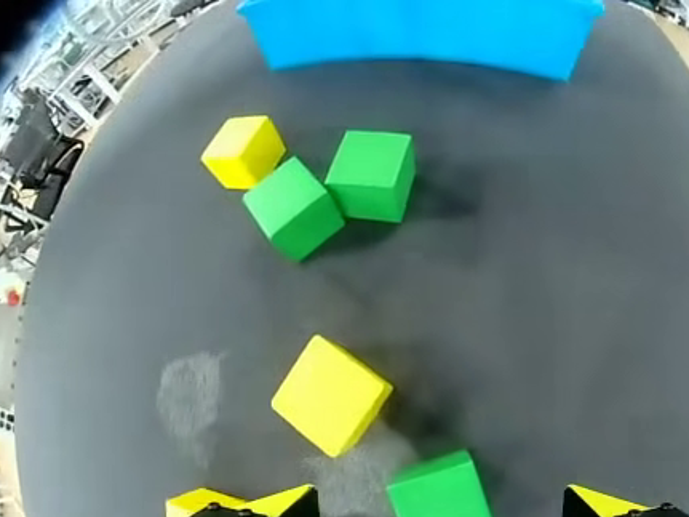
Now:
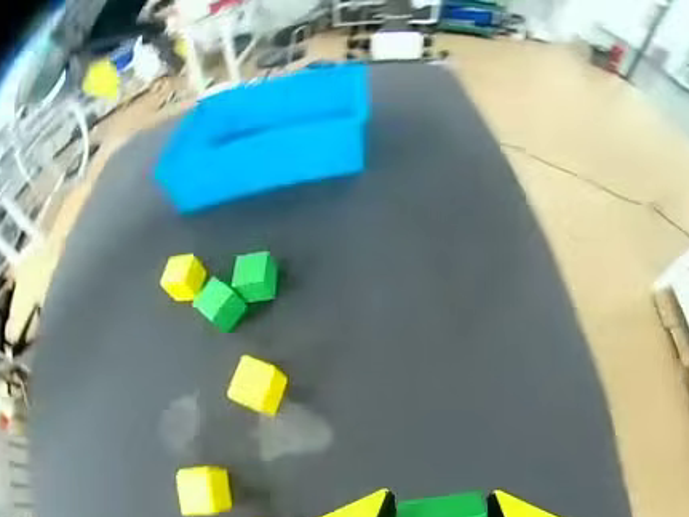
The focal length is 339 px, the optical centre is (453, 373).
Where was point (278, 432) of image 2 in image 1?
[356, 476]
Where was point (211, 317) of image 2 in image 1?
[271, 228]
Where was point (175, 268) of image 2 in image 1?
[231, 133]
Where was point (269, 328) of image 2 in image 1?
[373, 274]
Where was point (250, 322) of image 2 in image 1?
[341, 253]
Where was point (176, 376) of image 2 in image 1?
[195, 315]
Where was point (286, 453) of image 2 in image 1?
[363, 514]
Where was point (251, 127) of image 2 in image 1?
out of view
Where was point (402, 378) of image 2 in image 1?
[594, 443]
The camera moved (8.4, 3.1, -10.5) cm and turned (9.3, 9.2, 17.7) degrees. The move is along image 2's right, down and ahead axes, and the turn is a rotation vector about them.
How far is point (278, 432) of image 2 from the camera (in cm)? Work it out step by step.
Match in image 1: (356, 476)
Lens distortion: too large to triangulate
Estimated depth ≈ 21.7 cm
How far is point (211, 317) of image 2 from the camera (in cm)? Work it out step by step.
Match in image 1: (271, 228)
Lens distortion: too large to triangulate
Estimated depth ≈ 20.7 cm
